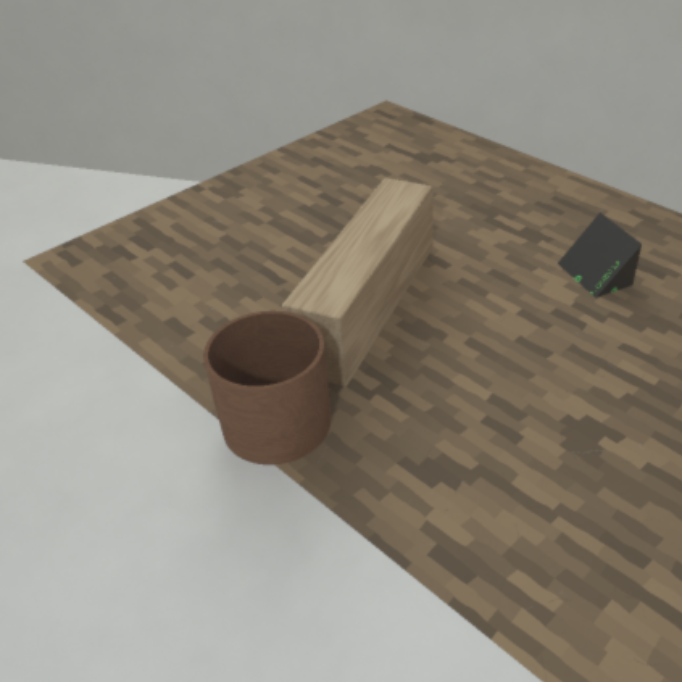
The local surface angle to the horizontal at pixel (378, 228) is 0°.
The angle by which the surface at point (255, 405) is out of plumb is 0°.
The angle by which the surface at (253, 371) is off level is 89°.
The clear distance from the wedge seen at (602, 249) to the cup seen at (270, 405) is 234 mm.
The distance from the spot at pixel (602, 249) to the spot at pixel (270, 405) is 311 mm.
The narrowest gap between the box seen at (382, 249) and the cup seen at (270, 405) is 10 mm.
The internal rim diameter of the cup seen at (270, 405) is 66 mm.
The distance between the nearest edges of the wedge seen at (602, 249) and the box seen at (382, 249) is 107 mm.
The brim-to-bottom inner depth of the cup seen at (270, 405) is 59 mm.
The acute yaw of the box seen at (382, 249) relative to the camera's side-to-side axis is 66°.
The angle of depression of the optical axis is 41°.
